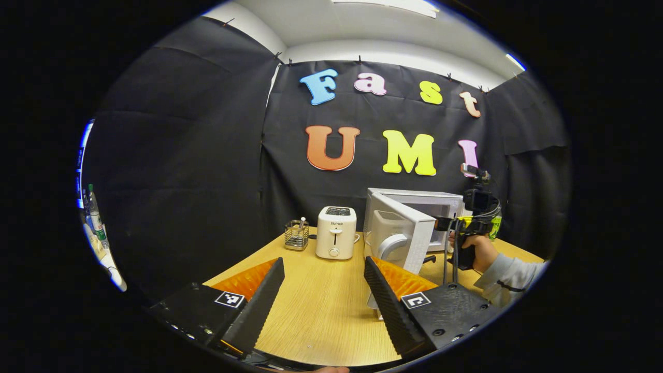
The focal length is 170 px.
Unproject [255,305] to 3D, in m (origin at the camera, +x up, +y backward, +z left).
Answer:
(-0.077, -0.066, 0.042)

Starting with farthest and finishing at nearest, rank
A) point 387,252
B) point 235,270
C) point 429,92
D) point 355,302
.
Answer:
point 429,92
point 235,270
point 355,302
point 387,252

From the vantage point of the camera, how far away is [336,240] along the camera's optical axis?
0.472 meters

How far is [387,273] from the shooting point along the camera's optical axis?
0.353 ft

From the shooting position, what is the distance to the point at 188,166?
515 mm

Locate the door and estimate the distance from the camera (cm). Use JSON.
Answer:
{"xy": [402, 239], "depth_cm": 20.8}

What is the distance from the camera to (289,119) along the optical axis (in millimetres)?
911

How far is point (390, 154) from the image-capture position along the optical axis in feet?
2.932

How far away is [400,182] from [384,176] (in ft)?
0.360

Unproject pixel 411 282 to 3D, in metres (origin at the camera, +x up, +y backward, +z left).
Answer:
(-0.073, -0.086, -0.057)

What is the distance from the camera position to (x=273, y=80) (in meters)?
0.884

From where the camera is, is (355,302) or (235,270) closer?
(355,302)

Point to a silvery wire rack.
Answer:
(297, 234)

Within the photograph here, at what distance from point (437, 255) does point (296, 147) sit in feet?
2.969

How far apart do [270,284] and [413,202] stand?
486 millimetres

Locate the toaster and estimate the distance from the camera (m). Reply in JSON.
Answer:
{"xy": [336, 232], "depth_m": 0.462}

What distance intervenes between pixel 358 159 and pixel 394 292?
87.5 centimetres

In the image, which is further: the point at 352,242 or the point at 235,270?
the point at 352,242

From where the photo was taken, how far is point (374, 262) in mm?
131

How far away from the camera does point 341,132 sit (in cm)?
91.4
